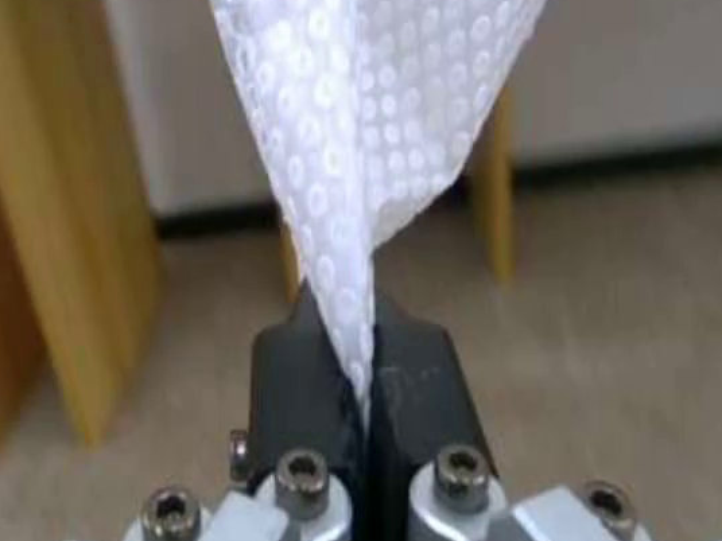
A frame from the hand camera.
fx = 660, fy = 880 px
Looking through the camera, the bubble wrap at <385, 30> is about 11.3 centimeters away.
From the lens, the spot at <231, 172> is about 128.7 centimeters away.
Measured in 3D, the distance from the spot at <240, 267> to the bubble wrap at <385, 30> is 114.8 centimeters.
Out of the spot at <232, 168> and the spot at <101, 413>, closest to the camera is the spot at <101, 413>.
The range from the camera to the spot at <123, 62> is 120.2 centimeters.
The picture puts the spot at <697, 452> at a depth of 81.4 centimeters.
